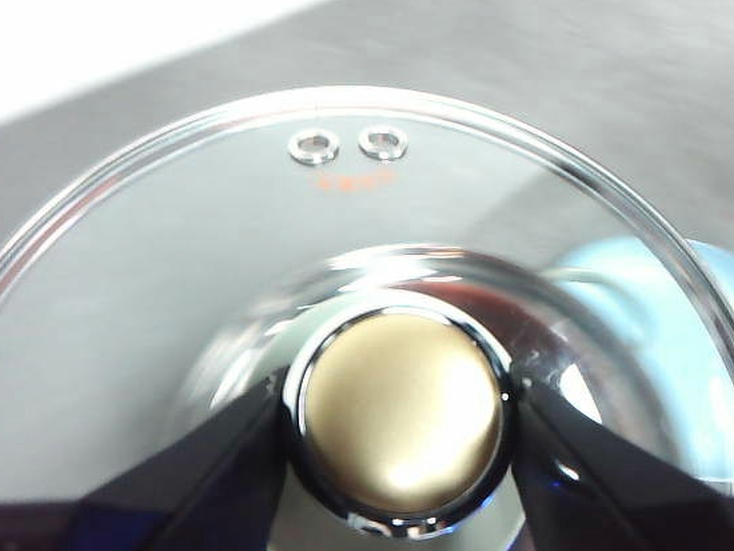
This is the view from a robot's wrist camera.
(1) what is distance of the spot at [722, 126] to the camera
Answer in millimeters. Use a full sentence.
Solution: Measured from the camera, the spot at [722, 126] is 613 mm away.
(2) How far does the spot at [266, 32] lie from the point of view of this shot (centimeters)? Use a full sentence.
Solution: The distance from the camera to the spot at [266, 32] is 75.9 cm.
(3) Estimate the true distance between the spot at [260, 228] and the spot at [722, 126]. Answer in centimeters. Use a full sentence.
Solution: The vector from the spot at [260, 228] to the spot at [722, 126] has a length of 48.3 cm.
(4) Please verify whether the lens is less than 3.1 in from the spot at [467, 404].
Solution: No.
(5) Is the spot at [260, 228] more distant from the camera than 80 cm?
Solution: No.
